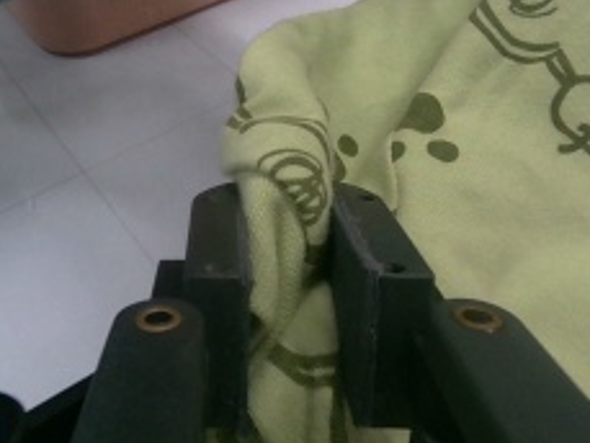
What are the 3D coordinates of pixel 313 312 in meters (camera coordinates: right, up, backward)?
(0.003, -0.015, -0.097)

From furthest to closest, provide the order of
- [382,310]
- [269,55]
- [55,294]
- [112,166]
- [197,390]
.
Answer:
[112,166]
[55,294]
[269,55]
[382,310]
[197,390]

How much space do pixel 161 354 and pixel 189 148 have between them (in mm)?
193

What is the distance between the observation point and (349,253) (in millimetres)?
88

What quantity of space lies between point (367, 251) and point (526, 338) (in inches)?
0.93

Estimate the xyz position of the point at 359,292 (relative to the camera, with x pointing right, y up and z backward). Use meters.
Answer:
(0.009, -0.010, -0.083)

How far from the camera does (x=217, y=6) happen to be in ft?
1.053

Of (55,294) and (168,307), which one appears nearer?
(168,307)

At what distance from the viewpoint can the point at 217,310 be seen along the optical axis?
77 mm

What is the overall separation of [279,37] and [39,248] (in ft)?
0.413

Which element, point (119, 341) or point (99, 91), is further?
point (99, 91)

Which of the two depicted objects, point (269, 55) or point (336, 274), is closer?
point (336, 274)

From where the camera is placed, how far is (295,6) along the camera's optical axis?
0.324 m

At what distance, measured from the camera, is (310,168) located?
0.349 ft

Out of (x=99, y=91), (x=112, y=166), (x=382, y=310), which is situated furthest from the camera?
(x=99, y=91)

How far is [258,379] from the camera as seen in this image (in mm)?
93

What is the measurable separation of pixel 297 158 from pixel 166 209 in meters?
0.129

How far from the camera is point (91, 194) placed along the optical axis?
0.746 ft

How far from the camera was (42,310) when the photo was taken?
0.193 metres

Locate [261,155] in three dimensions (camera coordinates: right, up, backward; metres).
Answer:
(-0.007, 0.013, -0.107)

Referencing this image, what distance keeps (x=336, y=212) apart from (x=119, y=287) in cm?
12.6

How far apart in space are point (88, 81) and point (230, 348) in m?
0.236

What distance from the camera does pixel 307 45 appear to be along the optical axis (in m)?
0.159
